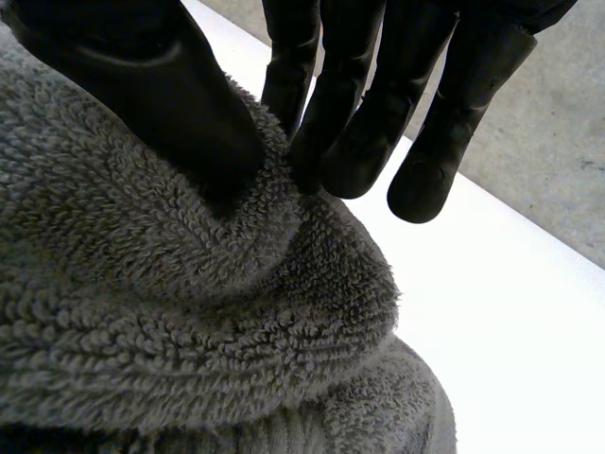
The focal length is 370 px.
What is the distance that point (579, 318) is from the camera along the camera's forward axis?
419mm

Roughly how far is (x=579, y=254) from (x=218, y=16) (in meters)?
0.74

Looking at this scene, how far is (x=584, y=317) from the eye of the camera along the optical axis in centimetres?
42.5

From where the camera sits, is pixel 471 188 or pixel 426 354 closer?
pixel 426 354

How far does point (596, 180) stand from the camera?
51.7cm

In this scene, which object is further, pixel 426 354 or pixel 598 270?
pixel 598 270

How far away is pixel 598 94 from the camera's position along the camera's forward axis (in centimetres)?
48.9

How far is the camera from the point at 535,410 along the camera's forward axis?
302 millimetres

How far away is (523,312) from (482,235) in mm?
109

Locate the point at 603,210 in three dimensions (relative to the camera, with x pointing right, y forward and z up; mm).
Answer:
(433, 524, 19)

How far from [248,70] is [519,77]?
1.259ft

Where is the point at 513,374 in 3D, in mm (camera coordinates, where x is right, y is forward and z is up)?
(187, 321, -131)

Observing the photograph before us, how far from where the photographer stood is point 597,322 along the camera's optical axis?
427mm

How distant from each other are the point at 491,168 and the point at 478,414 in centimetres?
41.4

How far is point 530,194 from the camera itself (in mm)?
564

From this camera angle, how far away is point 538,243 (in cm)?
51.6

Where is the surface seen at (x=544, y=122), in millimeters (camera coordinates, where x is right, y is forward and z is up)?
(351, 527, 145)

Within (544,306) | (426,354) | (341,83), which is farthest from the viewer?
(544,306)

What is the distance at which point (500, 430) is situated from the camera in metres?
0.28

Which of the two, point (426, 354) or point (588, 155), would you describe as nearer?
point (426, 354)

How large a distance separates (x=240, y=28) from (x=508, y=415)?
73.1 centimetres

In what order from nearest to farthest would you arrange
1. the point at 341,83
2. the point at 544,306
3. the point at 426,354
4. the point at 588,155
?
the point at 341,83 < the point at 426,354 < the point at 544,306 < the point at 588,155
